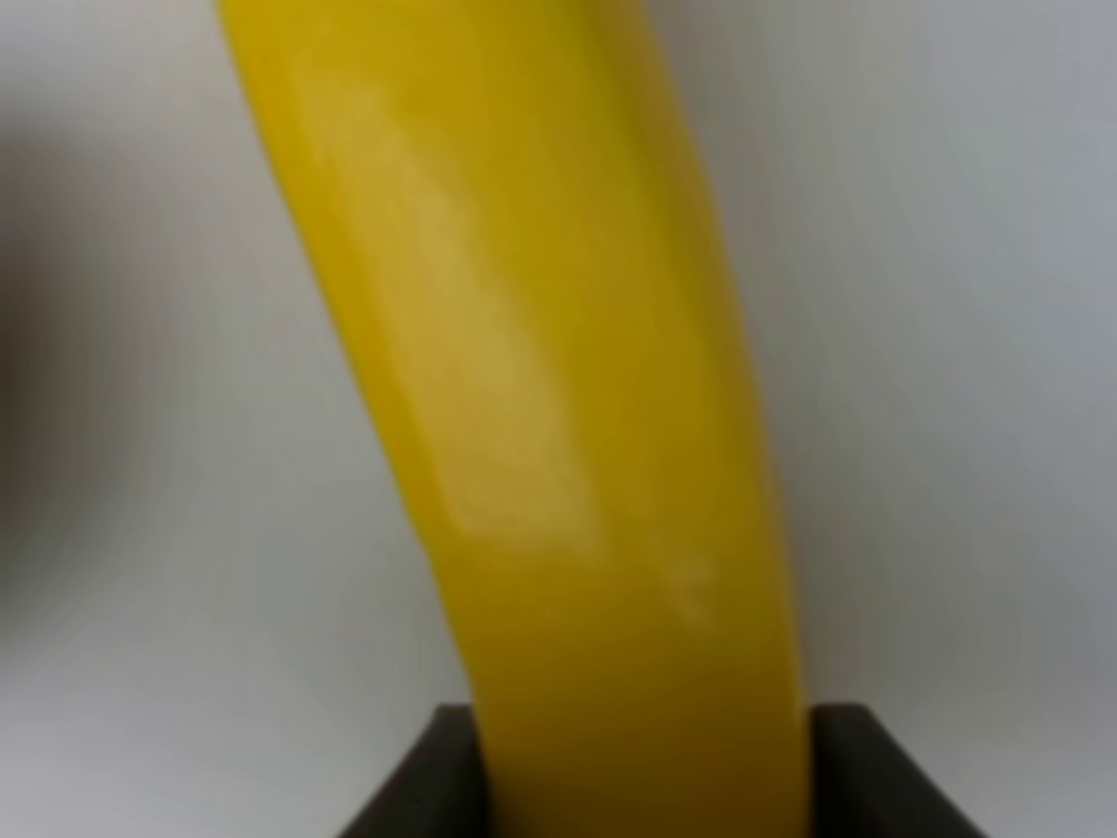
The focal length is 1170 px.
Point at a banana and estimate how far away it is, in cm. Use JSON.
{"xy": [565, 445], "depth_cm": 8.7}
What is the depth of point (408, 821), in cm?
9.2
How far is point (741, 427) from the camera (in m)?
0.09
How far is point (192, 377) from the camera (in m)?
0.13
